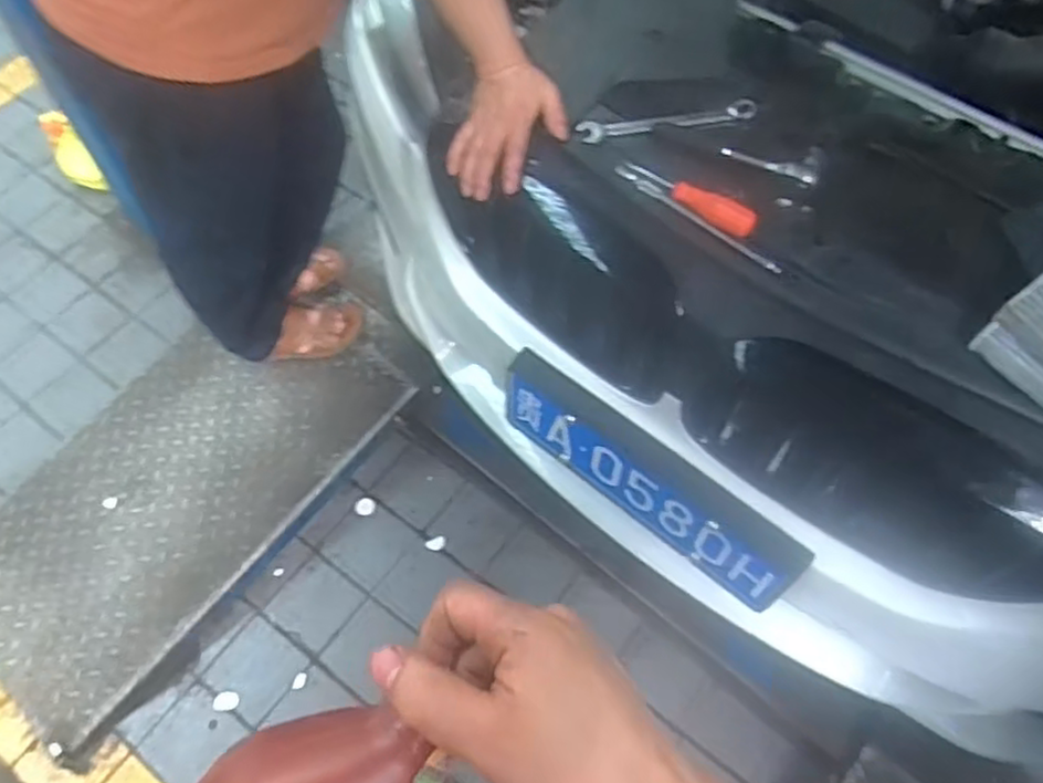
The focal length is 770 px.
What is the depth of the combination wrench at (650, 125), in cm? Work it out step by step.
Edges: (575, 134), (757, 109)
Physical size across the view ~ 21.7 cm
Size in the image = sqrt((757 - 575)**2 + (134 - 109)**2) = 184 px
Distance from the camera = focal length * physical size / size in the image = 770 * 21.7 / 184 = 90.8 cm
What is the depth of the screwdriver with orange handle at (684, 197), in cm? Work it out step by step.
Edges: (625, 163), (752, 232)
Physical size across the view ~ 15.9 cm
Size in the image = sqrt((752 - 625)**2 + (232 - 163)**2) = 145 px
Distance from the camera = focal length * physical size / size in the image = 770 * 15.9 / 145 = 84.4 cm
